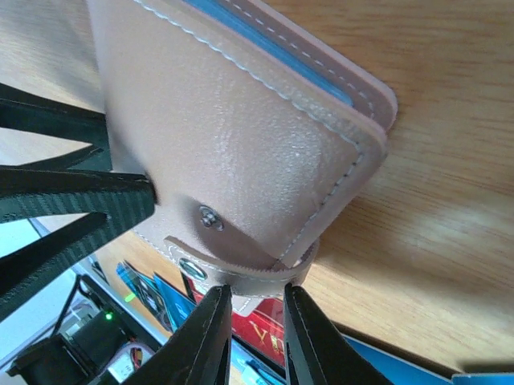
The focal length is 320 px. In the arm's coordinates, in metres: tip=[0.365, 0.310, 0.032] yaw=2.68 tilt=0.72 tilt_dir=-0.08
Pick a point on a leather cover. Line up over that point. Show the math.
Leather cover: at (230, 132)
Spot straight below the gripper: (256, 302)
Gap right in the picture: about -0.007 m
Gap up in the picture: about 0.055 m
Picture right, in the arm's axes = (cos(yaw), sin(yaw)) = (cos(2.68), sin(2.68)) = (-0.895, 0.445)
Picture up, in the arm's axes = (-sin(yaw), cos(yaw)) = (-0.445, -0.895)
Move = gap right * picture right + gap up * picture up = -0.007 * (-0.895, 0.445) + 0.055 * (-0.445, -0.895) = (-0.018, -0.052) m
New position = tip + move = (0.365, 0.310) + (-0.018, -0.052) = (0.347, 0.258) m
Distance to move = sqrt((-0.018)^2 + (-0.052)^2) = 0.055 m
Lined up to begin with (within 0.02 m)? 0.055 >= 0.02, so no
